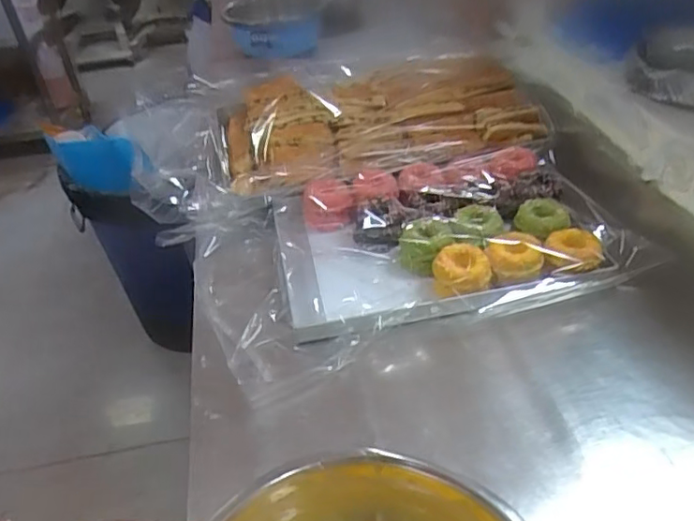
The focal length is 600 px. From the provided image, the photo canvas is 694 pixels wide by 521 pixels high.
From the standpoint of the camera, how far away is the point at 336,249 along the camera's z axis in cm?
82.2

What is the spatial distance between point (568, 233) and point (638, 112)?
0.35 metres

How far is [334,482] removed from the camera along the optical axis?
0.35m

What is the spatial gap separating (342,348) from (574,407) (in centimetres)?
26.6

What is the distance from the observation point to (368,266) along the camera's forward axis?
811 mm

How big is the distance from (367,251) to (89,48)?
171.7cm

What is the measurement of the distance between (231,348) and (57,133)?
70.2cm

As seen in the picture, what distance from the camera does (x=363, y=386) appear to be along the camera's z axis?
70.7cm

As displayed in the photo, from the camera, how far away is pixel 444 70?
1.04 m

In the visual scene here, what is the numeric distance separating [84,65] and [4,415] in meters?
1.27

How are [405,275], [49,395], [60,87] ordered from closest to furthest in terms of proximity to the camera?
[405,275], [49,395], [60,87]

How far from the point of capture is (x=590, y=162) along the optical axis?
3.578 ft

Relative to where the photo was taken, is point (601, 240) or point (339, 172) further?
point (339, 172)

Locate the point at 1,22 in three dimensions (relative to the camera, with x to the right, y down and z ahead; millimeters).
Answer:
(-907, -626, 1566)

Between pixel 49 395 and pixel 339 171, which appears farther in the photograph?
pixel 49 395

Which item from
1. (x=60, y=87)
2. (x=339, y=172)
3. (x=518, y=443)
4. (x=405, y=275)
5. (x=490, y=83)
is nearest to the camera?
(x=518, y=443)

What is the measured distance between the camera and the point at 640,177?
93.8 centimetres

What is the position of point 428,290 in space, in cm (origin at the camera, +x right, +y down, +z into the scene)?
(10.3, 3.8, 75.5)

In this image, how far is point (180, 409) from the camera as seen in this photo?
1531mm

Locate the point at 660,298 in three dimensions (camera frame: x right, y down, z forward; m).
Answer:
(0.408, 0.049, 0.775)

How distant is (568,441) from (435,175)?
1.415ft

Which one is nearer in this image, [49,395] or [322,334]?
[322,334]

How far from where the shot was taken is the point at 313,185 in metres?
0.88
